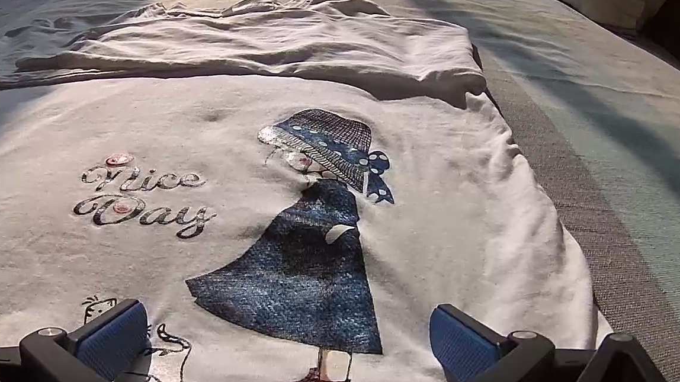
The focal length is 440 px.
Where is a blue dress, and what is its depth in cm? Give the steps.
Position in the image: (299, 286)
Edges: (192, 294), (363, 264)
Span in the image = sqrt((363 - 192)^2 + (294 - 264)^2) = 174 px
Real span ≈ 6.7 cm
Depth = focal length * real span / span in the image = 440 * 6.7 / 174 = 16.9 cm
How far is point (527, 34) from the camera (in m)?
0.454
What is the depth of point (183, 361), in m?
0.137
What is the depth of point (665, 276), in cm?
16.2
